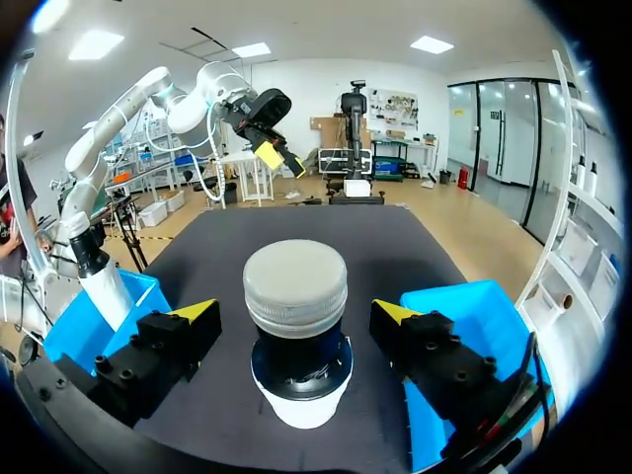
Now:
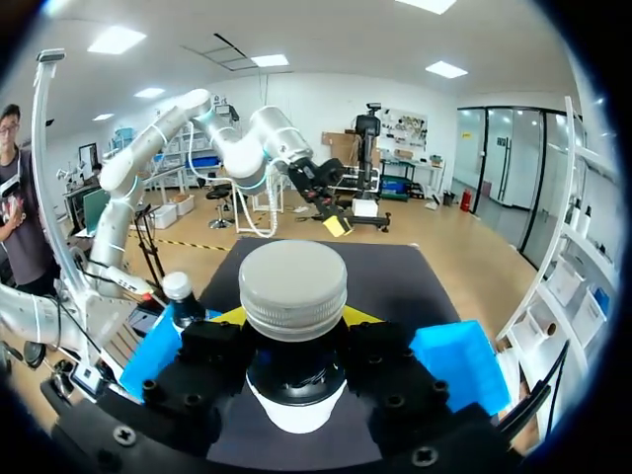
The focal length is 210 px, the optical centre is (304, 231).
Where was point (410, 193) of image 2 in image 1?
[405, 173]
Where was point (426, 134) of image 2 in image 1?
[417, 113]
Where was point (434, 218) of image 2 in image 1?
[431, 196]
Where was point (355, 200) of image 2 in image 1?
[346, 181]
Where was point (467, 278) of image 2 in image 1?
[470, 255]
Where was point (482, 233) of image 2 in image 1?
[482, 209]
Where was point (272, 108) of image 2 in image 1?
[218, 63]
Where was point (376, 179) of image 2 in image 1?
[369, 160]
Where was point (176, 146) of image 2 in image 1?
[165, 145]
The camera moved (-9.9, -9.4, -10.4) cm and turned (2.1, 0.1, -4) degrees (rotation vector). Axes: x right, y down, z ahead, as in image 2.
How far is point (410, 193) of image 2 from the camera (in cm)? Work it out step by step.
Same point in image 1: (405, 173)
Lens distortion: too large to triangulate
Depth by eye ≈ 400.5 cm
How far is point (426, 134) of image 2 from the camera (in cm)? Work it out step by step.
Same point in image 1: (417, 113)
Lens distortion: too large to triangulate
Depth by eye ≈ 380.0 cm
